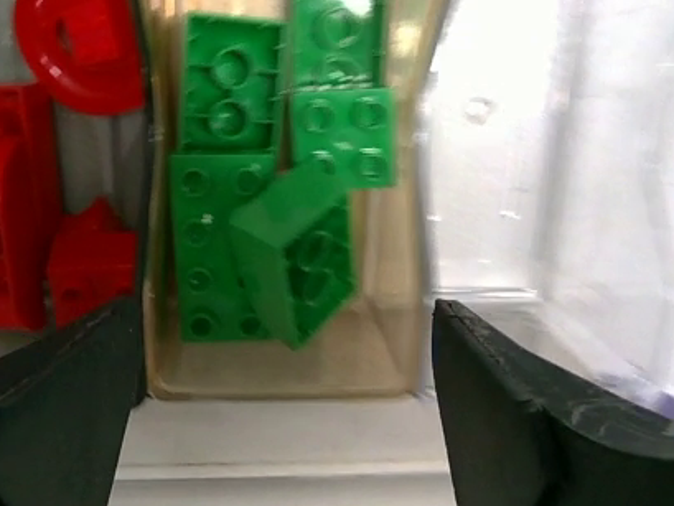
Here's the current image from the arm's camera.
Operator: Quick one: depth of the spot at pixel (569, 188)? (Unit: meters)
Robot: Approx. 0.253 meters.
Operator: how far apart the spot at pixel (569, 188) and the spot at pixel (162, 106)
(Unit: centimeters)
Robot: Approx. 15.7 centimeters.
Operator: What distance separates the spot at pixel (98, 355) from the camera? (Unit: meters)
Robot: Approx. 0.119 meters.
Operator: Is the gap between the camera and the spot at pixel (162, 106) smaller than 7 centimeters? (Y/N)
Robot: N.
